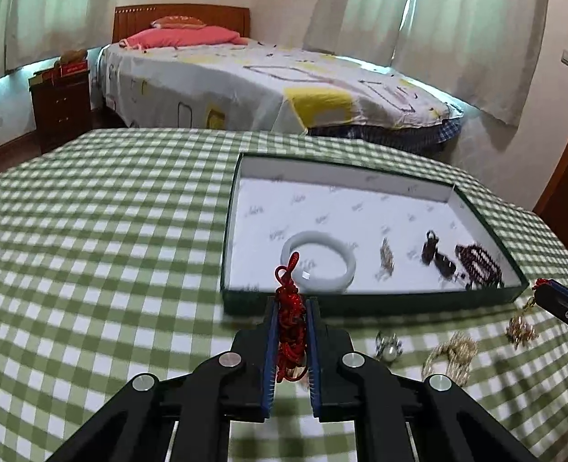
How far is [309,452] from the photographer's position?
131 millimetres

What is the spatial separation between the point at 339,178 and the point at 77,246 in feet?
1.066

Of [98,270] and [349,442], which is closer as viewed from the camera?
[349,442]

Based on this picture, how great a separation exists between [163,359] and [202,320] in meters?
0.043

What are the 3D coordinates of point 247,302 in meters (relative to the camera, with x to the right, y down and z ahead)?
(-0.025, 0.050, 0.190)

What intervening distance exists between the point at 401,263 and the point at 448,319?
78mm

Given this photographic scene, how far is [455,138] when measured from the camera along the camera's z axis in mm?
1466

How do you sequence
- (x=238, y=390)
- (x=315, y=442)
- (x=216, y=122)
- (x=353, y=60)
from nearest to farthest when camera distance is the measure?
(x=238, y=390)
(x=315, y=442)
(x=216, y=122)
(x=353, y=60)

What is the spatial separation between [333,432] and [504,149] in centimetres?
181.6

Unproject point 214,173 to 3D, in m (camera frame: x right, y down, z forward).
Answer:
(-0.091, -0.075, 0.355)

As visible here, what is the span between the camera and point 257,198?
0.321m

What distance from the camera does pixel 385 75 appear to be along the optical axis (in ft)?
4.683

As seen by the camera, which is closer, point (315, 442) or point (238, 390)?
point (238, 390)

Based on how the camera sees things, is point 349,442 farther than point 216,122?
No

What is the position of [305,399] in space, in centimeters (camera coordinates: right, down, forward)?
(1.3, 11.0, 15.9)

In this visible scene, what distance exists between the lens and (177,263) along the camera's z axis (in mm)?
232

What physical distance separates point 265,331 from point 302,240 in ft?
0.611

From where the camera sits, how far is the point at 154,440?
47 mm

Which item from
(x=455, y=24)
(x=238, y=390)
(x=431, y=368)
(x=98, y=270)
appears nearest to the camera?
(x=238, y=390)

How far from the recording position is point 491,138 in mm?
1288

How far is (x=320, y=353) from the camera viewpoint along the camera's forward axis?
76 mm

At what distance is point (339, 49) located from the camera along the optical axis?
1692mm

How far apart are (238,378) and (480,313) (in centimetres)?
27.8
